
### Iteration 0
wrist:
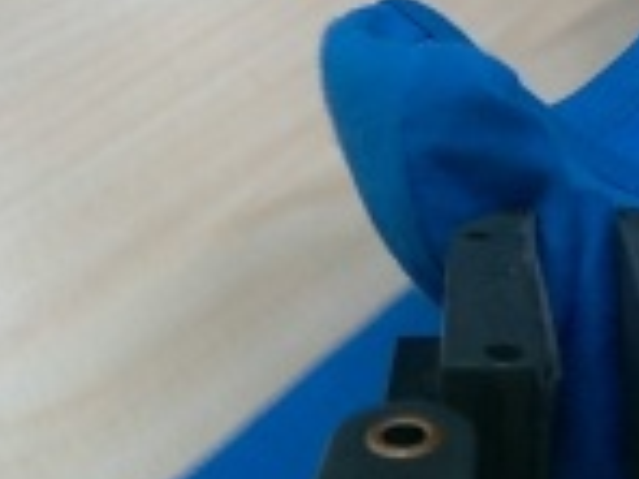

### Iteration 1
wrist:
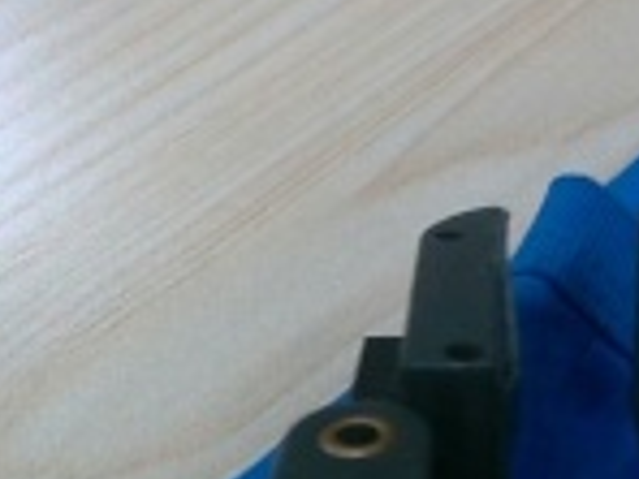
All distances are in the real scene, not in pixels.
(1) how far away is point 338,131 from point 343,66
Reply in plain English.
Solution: My estimate is 1.6cm.
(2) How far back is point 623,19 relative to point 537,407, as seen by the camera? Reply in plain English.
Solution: Roughly 7.2cm.
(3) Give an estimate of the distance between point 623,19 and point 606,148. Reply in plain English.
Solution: Looks like 3.3cm.
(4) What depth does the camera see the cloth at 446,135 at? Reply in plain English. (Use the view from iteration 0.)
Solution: It's about 11.8cm away.
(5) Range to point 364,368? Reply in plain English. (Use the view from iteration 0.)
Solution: Approximately 19.6cm.
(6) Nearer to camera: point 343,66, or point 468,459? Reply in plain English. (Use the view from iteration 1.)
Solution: The nearer one is point 468,459.
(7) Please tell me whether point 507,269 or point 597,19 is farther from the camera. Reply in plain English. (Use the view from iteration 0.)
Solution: I think point 597,19.
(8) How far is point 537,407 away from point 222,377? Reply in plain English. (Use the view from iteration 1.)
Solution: Roughly 6.1cm in a straight line.
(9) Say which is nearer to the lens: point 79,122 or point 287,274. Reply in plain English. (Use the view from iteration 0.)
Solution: Point 287,274 is the nearer one.
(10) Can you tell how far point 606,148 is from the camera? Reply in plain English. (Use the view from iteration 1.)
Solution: Around 15.7cm.
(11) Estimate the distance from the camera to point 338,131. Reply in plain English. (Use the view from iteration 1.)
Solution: Roughly 17.3cm.
